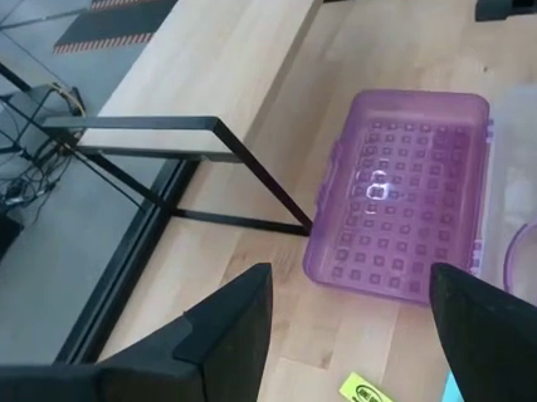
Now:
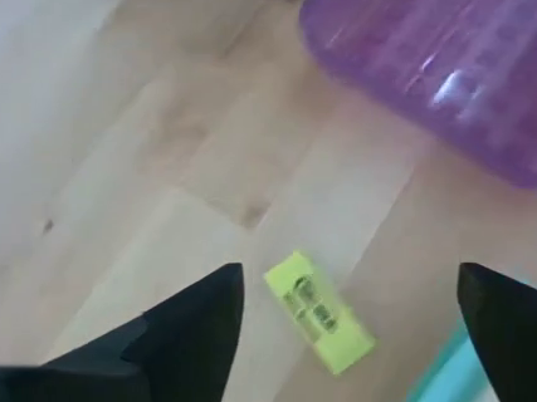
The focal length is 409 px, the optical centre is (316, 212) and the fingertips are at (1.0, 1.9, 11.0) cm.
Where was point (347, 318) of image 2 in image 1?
[387, 400]
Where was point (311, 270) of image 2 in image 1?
[362, 381]
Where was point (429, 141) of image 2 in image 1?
[398, 305]
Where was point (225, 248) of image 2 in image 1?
[316, 382]
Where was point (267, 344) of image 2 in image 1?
out of view
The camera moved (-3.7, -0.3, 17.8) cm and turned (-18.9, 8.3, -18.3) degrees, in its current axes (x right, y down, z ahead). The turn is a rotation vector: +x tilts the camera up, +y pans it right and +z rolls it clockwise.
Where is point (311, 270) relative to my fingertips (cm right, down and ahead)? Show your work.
In image 1: (362, 381)
Lens distortion: small
Without the rotation = (362, 381) rotated by (18.9, -8.3, 18.3) degrees = (271, 236)
Disparity in x = 271 − 311 = -40 px
Pixels from centre = 271 − 316 = -45 px
Depth = (focal length × move right − pixels from centre × move ahead) / disparity = (409 × (-3.7) − (-45) × 17.8) / (-40) = (-1513.3 − (-801)) / (-40) = -712.3 / (-40) = 17.8 cm
Right of the camera = (x − centre x) × depth / focal length = (311 − 316) × 17.8 / 409 = -0.2 cm
Down from the camera = (y − centre y) × depth / focal length = (270 − 212) × 17.8 / 409 = 2.5 cm
Offset = (right, down, depth) − fingertips = (-0.2, 2.5, 17.8) − (1.0, 1.9, 11.0) = (-1.2, 0.6, 6.8) cm
Is that point where the fingertips would close? no
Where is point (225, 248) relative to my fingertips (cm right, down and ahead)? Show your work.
In image 1: (316, 382)
Lens distortion: small, but there's too little parallax to triangulate reliably
Estimated depth ≈ 17.9 cm
Right of the camera = (x − centre x) × depth / focal length = (225 − 316) × 17.9 / 409 = -4.0 cm
Down from the camera = (y − centre y) × depth / focal length = (248 − 212) × 17.9 / 409 = 1.6 cm
Offset = (right, down, depth) − fingertips = (-4.0, 1.6, 17.9) − (1.0, 1.9, 11.0) = (-5.0, -0.3, 6.9) cm
Is that point where the fingertips would close? no
